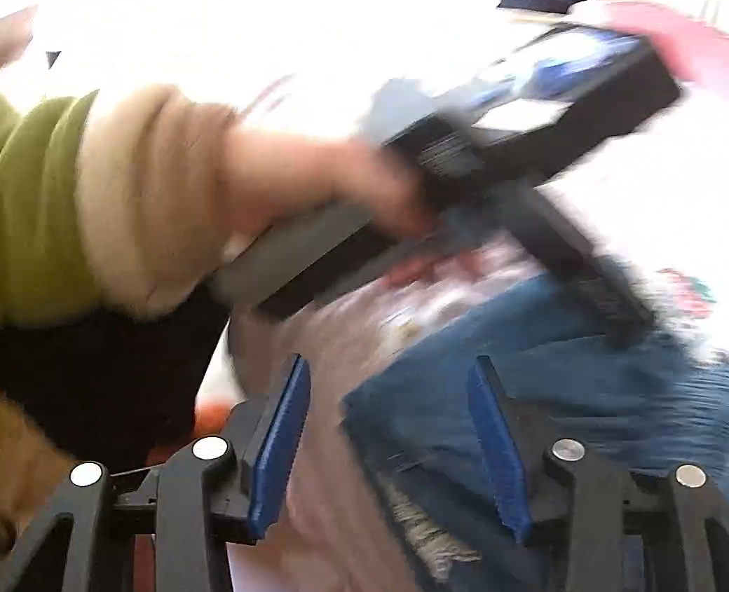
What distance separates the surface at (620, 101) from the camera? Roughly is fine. 12 cm
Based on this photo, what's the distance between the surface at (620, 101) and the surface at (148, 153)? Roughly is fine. 20 cm
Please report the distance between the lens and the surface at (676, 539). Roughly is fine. 5 cm
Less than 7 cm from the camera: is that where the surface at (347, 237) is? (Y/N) N
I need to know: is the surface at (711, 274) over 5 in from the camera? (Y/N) Y
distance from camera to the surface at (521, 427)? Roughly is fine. 8 cm
